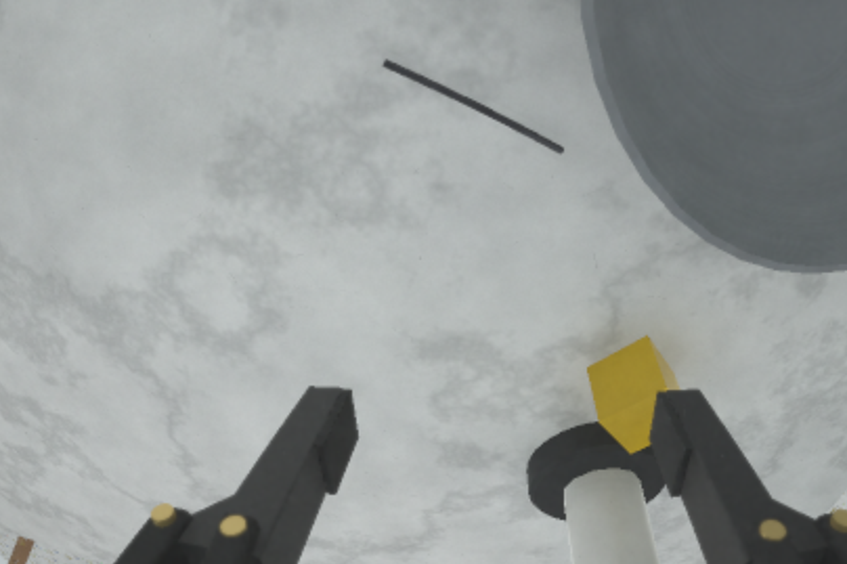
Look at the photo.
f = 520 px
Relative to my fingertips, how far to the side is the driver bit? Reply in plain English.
The left-right offset of the driver bit with respect to the end effector is 11 mm to the left.
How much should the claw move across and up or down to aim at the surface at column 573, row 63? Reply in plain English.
The sideways and vertical offset from the gripper's axis to the surface at column 573, row 63 is 24 mm to the right and 86 mm up.
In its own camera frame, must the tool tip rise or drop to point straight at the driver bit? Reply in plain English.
In this camera frame, the fingers aim at the driver bit once they move up.
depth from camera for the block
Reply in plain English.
The block appears at a camera distance of 233 mm.
